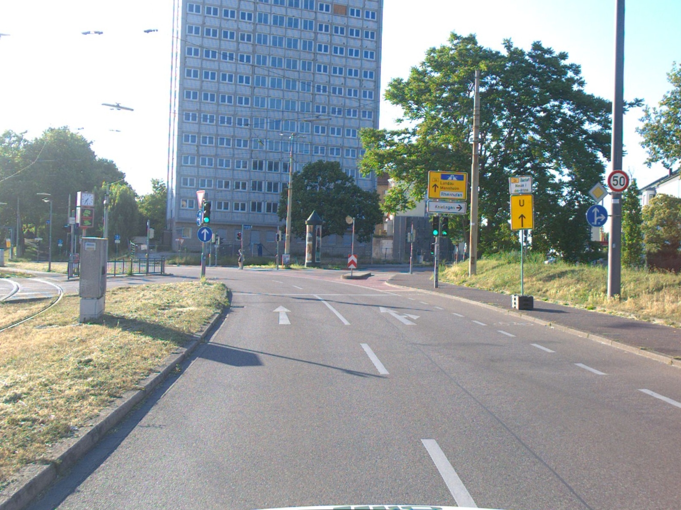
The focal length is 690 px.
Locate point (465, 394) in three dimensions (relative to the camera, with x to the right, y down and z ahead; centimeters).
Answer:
(139, 147, 759)

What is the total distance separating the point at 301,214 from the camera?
76.6 meters

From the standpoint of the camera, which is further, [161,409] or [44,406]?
[161,409]

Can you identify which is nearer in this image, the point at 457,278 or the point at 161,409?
the point at 161,409

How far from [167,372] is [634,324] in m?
10.3

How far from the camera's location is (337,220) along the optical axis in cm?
7581

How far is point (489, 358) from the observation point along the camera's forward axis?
403 inches

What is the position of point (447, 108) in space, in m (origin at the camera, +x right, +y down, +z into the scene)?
(8.24, -10.75, 52.57)

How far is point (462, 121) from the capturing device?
50.0 meters

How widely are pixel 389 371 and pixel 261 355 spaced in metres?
2.28

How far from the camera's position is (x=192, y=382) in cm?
805

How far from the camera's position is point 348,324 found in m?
14.7

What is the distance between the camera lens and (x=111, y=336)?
11.1 m

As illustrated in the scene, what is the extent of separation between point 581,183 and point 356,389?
4363 cm

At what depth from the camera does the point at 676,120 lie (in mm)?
26021

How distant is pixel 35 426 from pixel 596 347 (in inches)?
357

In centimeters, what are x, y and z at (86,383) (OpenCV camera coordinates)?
(-264, 127, 718)

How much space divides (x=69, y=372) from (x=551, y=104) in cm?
5086

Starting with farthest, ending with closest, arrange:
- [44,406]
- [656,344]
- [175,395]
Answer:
[656,344] > [175,395] > [44,406]

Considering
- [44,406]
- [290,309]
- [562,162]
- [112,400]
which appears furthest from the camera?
[562,162]

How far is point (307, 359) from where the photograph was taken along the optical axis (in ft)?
32.2

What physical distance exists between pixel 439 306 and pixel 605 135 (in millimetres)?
35846
